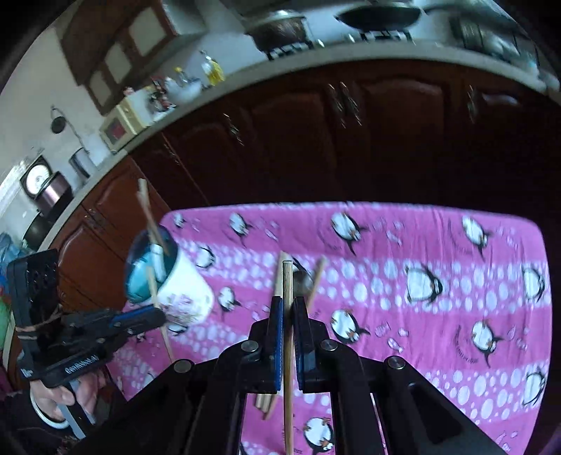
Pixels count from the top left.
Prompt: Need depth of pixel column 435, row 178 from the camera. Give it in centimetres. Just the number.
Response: 60.4

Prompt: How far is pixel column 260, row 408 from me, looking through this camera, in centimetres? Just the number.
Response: 21.4

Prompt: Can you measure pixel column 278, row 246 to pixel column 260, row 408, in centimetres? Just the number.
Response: 24.8

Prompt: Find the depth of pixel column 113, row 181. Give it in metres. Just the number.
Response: 0.903

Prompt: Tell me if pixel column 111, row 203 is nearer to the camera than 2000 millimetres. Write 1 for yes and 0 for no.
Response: 1

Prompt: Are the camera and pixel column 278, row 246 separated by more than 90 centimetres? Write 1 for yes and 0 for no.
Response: 0

